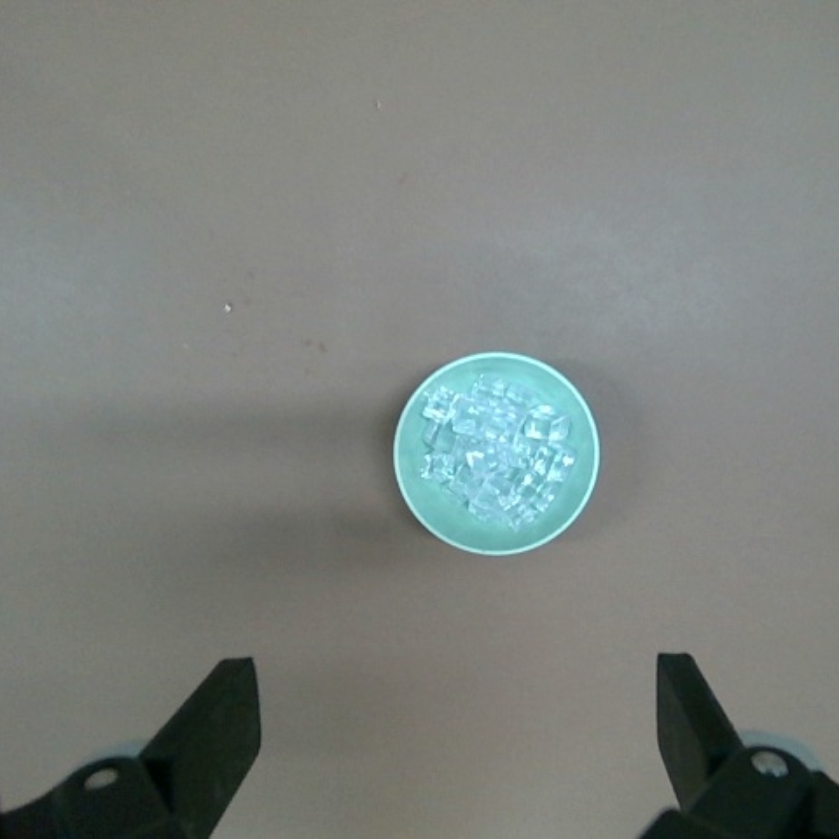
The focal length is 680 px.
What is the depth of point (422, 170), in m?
0.47
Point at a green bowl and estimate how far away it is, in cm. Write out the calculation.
Position in the image: (434, 507)
Edge pixels: (394, 453), (598, 453)
Apparent size = 598 − 394 = 204 px
Physical size ≈ 13.5 cm
Distance = focal length × physical size / apparent size = 680 × 13.5 / 204 = 45.0 cm
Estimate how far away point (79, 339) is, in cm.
48.3
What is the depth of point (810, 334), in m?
0.48
